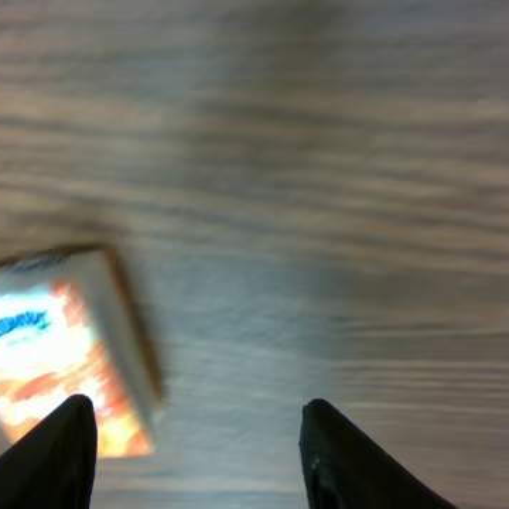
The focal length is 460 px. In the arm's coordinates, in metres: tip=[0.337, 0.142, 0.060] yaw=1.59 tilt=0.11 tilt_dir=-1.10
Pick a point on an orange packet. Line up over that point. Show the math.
Orange packet: pixel (38, 327)
Going straight down, the gripper lands at: (222, 264)
Offset right in the picture ≈ -0.056 m
Offset up in the picture ≈ -0.013 m
Picture right, in the arm's axes = (cos(yaw), sin(yaw)) = (cos(1.59), sin(1.59)) = (-0.019, 1.000)
Picture up, in the arm's axes = (-sin(yaw), cos(yaw)) = (-1.000, -0.019)
Move = offset right · picture right + offset up · picture up = -0.056 · (-0.019, 1.000) + (-0.013) · (-1.000, -0.019) = (0.014, -0.056) m
Goal = tip + move = (0.337, 0.142) + (0.014, -0.056) = (0.351, 0.086) m
Length of the move = √(0.014² + (-0.056)²) = 0.058 m
Lined up to begin with (within 0.02 m)? 0.058 ≥ 0.02, so no
